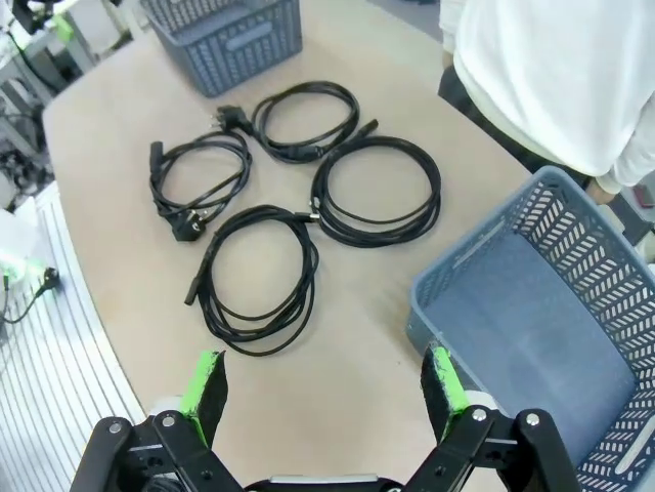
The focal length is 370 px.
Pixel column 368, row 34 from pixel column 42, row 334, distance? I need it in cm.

88.1 cm

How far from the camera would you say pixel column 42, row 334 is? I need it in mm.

587 mm

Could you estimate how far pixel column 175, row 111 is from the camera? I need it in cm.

57.2 cm

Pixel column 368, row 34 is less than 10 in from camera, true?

No

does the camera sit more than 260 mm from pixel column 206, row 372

No

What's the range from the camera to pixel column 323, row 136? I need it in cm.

49.4 cm

